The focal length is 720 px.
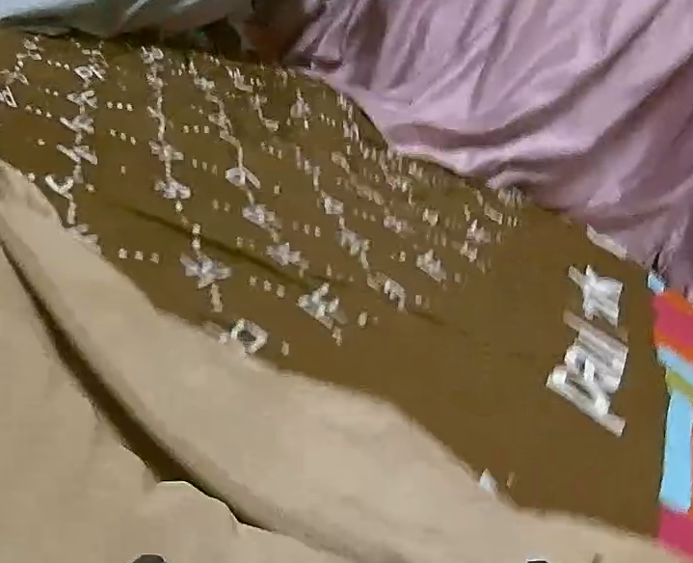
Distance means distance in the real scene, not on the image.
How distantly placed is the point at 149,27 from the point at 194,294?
2.058 ft

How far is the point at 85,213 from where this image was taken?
0.40 m

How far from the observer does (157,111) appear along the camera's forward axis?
64.2cm

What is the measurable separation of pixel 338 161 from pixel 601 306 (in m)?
0.33

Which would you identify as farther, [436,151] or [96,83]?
[436,151]

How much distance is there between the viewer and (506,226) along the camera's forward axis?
0.86 metres

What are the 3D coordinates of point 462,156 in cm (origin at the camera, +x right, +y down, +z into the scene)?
(15.8, -17.5, 98.1)

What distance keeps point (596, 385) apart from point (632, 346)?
159mm

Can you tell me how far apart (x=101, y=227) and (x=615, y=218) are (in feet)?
3.36

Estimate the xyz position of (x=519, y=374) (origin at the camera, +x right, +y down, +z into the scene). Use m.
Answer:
(0.121, 0.063, 0.493)

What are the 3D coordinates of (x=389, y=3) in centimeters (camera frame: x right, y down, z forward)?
(7.6, -50.2, 122.5)

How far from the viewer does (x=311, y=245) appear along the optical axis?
0.52m

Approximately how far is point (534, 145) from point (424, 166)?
0.756ft

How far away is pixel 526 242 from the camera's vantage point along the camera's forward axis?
2.720 feet

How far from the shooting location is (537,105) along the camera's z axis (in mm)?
1027

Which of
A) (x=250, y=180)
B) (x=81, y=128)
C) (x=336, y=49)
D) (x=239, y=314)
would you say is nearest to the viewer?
(x=239, y=314)

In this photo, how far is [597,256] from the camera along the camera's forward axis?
0.95m

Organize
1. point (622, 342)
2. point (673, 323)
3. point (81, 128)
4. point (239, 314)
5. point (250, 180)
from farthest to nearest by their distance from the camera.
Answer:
point (673, 323)
point (622, 342)
point (250, 180)
point (81, 128)
point (239, 314)

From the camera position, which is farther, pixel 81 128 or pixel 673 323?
pixel 673 323

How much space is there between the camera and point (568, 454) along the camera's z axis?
420 millimetres

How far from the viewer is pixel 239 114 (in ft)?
2.50

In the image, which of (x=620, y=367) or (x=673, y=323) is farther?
(x=673, y=323)

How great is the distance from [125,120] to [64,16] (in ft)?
0.82
